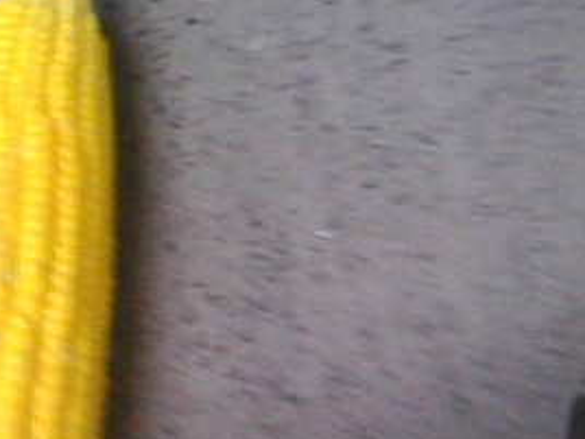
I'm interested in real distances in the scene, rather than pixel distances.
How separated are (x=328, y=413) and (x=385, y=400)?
14 mm

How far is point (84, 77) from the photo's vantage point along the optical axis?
0.279 metres

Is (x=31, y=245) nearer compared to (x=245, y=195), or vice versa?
(x=31, y=245)

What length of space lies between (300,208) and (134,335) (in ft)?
0.183

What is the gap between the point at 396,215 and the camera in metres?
0.284

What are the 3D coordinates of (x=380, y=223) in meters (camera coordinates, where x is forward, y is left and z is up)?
(0.284, -0.023, -0.001)

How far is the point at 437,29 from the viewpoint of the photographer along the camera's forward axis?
306 mm

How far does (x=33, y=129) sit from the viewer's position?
262mm

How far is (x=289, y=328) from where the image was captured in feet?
0.905

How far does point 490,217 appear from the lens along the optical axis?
28.1cm

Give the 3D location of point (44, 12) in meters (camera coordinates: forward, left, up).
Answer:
(0.284, 0.066, 0.056)

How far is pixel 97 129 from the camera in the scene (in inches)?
10.85

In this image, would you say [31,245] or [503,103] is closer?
[31,245]

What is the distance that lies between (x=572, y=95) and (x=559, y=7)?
2.8cm

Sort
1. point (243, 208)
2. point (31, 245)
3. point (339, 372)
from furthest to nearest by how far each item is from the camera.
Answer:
point (243, 208)
point (339, 372)
point (31, 245)

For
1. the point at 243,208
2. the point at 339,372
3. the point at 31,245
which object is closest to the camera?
the point at 31,245

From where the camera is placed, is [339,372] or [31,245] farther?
[339,372]

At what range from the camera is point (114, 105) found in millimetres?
311

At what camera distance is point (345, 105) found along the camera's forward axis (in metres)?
0.300

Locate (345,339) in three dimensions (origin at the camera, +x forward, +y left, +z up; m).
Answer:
(0.273, -0.013, -0.030)

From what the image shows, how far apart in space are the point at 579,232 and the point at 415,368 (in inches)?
2.10

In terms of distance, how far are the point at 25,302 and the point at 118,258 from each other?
52 millimetres

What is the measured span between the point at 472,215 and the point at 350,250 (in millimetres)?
32
